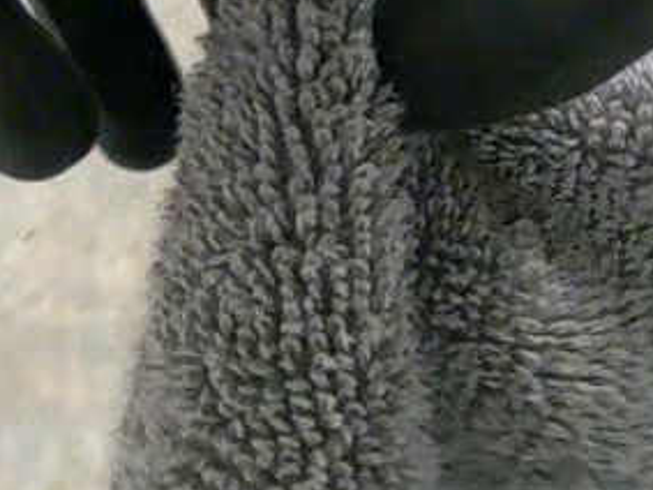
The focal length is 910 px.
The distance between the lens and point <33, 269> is five hundred ninety-three millimetres.
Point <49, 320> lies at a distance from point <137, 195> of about one hundred millimetres.
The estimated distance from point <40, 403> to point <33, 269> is eighty-seven millimetres.
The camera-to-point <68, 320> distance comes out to five hundred ninety-nine millimetres.
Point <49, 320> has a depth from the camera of five hundred ninety-six millimetres.
